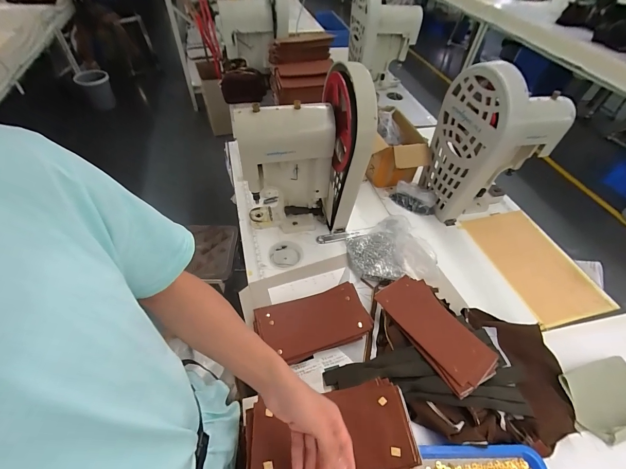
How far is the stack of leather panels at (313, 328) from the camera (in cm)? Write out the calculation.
Opposite edges: (263, 339), (366, 309)
True size: about 26.8 cm
Apparent size = sqrt((366 - 263)^2 + (339 - 309)^2) = 107 px
Focal length: about 290 px
Depth = focal length * true size / apparent size = 290 * 26.8 / 107 = 72.6 cm
